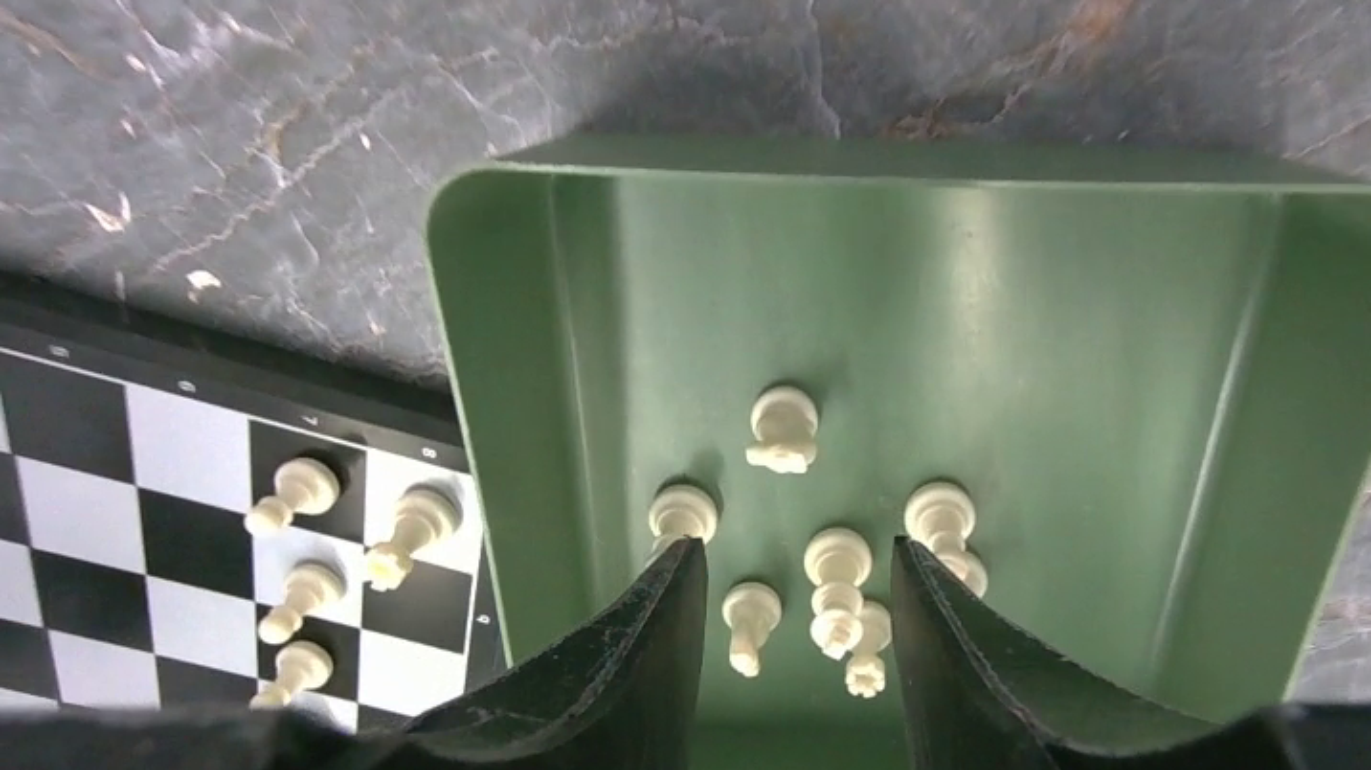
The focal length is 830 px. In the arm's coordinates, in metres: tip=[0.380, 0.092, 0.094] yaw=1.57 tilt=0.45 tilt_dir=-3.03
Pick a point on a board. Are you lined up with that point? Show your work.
Board: pixel (159, 412)
Where the gripper would land: (812, 429)
Error right in the picture ≈ -0.173 m
Error up in the picture ≈ 0.001 m
Picture right, in the arm's axes = (cos(yaw), sin(yaw)) = (cos(1.57), sin(1.57)) = (0.001, 1.000)
Picture up, in the arm's axes = (-sin(yaw), cos(yaw)) = (-1.000, 0.001)
Move = error right * picture right + error up * picture up = -0.173 * (0.001, 1.000) + 0.001 * (-1.000, 0.001) = (-0.001, -0.173) m
New position = tip + move = (0.380, 0.092) + (-0.001, -0.173) = (0.379, -0.081) m
Distance to move = sqrt((-0.001)^2 + (-0.173)^2) = 0.173 m
Lined up (within 0.02 m)? 0.173 >= 0.02, so no
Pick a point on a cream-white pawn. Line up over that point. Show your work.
Cream-white pawn: pixel (426, 512)
Where the gripper would land: (812, 429)
Error right in the picture ≈ -0.103 m
Error up in the picture ≈ -0.025 m
Picture right, in the arm's axes = (cos(yaw), sin(yaw)) = (cos(1.57), sin(1.57)) = (0.001, 1.000)
Picture up, in the arm's axes = (-sin(yaw), cos(yaw)) = (-1.000, 0.001)
Move = error right * picture right + error up * picture up = -0.103 * (0.001, 1.000) + (-0.025) * (-1.000, 0.001) = (0.025, -0.103) m
New position = tip + move = (0.380, 0.092) + (0.025, -0.103) = (0.405, -0.011) m
Distance to move = sqrt(0.025^2 + (-0.103)^2) = 0.106 m
Lined up to begin with (within 0.02 m)? 0.106 >= 0.02, so no
